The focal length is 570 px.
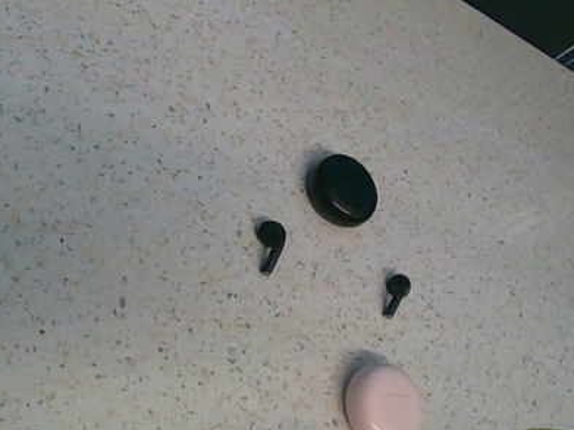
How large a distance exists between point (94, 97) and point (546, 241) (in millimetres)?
411

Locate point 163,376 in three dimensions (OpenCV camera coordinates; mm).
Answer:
(-59, 77, 266)

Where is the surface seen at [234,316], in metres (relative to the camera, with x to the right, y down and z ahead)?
(-0.029, 0.054, 0.304)

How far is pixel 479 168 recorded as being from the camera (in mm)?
514

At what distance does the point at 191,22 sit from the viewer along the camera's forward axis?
37.6 centimetres

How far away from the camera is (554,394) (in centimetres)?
44.7

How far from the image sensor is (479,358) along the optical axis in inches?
16.16

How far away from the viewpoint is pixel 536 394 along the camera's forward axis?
43.4cm

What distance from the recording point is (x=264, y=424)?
0.288 meters

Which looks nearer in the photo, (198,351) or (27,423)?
(27,423)

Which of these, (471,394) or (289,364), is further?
(471,394)

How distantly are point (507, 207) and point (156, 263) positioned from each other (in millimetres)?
342

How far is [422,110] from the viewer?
496mm

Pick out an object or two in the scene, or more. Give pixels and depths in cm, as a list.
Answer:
- pink case (383, 404): 31.6 cm
- black case (342, 188): 36.9 cm

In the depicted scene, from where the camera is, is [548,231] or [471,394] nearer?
[471,394]

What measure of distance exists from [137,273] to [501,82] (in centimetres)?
46.3

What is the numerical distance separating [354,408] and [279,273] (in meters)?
0.085

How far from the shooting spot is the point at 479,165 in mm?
515
